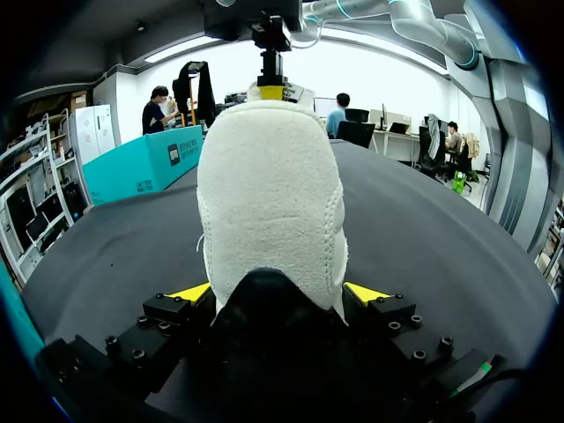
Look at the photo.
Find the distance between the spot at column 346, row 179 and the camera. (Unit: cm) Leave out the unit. 34.4
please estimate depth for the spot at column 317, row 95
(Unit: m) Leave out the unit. 2.600
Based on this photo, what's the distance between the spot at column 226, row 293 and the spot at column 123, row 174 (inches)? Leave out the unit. 18.0
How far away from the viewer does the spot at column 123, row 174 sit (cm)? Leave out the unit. 32.4
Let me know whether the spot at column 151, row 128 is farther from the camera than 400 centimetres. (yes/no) no
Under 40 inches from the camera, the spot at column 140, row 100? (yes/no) no
